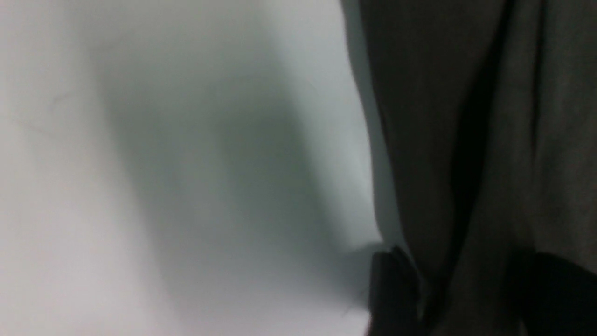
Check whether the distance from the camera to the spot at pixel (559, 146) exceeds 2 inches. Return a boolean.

true

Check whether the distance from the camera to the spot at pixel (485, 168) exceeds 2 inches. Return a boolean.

true

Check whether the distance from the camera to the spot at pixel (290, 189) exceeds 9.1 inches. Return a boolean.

false

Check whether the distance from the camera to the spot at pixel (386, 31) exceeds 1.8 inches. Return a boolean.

true

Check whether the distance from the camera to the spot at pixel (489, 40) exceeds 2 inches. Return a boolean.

true

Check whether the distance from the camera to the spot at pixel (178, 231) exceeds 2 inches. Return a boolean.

true

